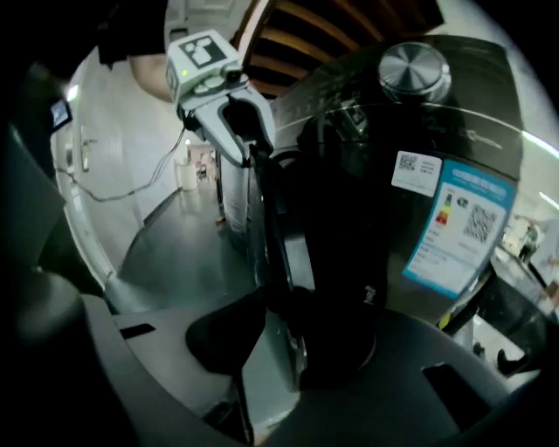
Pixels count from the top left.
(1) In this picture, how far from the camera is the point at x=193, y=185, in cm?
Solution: approximately 349.6cm
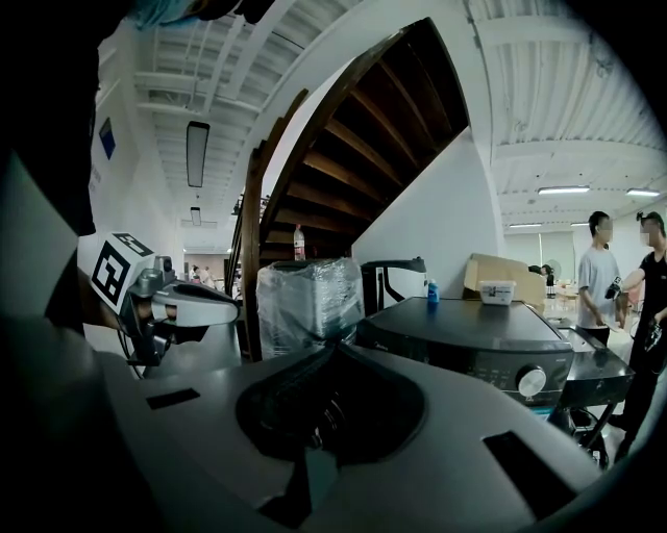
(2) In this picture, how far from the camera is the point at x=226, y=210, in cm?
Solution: approximately 327.6cm
